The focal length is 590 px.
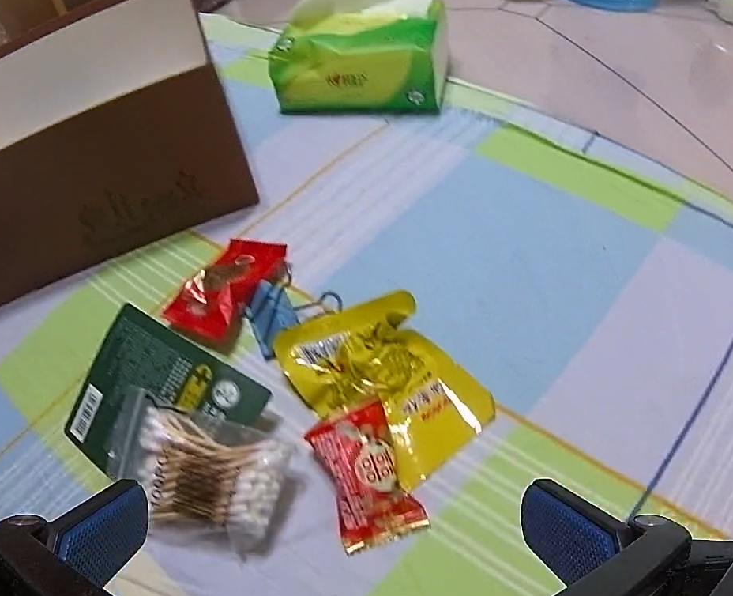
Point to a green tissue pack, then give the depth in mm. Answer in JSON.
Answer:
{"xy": [363, 61], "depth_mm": 423}

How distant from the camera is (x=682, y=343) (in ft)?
0.981

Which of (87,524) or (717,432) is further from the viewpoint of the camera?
(717,432)

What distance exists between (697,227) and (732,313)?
0.070 m

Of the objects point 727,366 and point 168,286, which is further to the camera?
point 168,286

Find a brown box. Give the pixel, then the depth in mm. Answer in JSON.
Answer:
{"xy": [39, 207], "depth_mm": 348}

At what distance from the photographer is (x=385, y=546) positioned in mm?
255

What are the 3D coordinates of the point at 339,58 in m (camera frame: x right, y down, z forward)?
(-0.019, -0.184, 0.427)

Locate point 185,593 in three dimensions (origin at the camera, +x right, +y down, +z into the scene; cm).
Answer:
(-8.6, 14.1, 24.9)

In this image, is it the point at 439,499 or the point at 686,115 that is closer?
the point at 439,499

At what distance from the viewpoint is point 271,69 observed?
45.0 cm

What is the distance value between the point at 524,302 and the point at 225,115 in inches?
8.46

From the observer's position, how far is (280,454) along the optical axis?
25.9cm

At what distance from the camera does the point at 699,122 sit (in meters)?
0.423

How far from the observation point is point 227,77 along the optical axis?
541mm

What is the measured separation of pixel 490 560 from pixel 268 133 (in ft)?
1.191

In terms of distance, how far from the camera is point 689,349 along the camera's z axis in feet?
0.970

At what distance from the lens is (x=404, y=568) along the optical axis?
9.75 inches

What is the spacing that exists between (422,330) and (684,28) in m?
0.489
